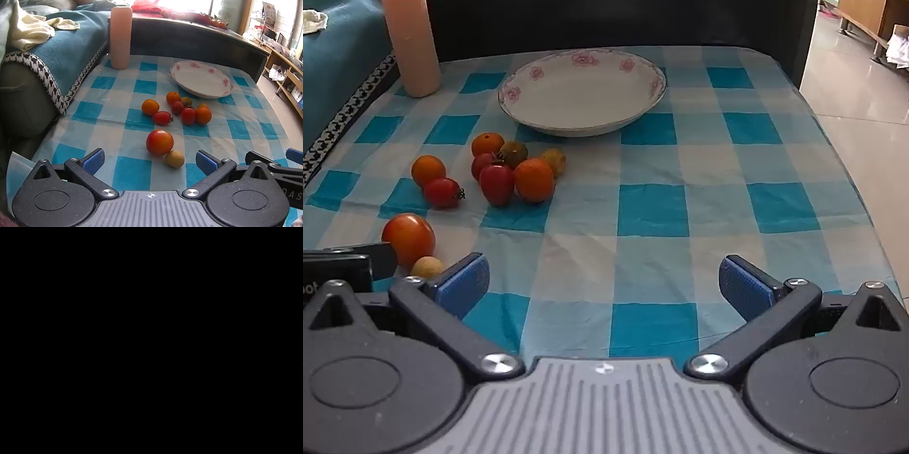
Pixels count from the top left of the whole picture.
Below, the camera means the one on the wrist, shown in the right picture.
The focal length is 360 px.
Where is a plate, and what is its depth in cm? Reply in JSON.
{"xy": [583, 91], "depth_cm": 40.5}
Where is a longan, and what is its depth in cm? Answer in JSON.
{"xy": [427, 267], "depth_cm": 21.7}
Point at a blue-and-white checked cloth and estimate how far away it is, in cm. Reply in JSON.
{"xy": [650, 216], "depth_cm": 27.2}
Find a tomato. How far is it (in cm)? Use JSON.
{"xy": [409, 239], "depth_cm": 22.1}
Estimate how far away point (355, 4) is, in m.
0.379
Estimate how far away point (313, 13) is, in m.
0.318
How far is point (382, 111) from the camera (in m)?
0.411
